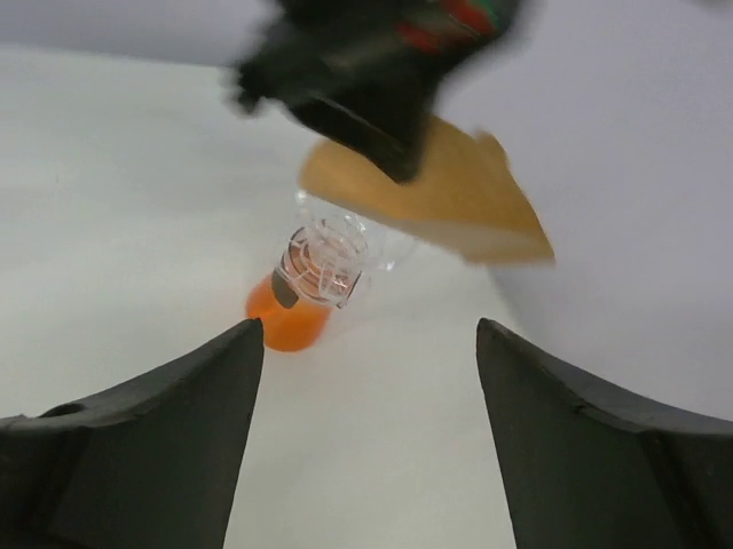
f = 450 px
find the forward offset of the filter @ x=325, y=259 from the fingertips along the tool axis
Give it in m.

0.165 m

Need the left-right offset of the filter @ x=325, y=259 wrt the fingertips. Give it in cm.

Left: 3.7 cm

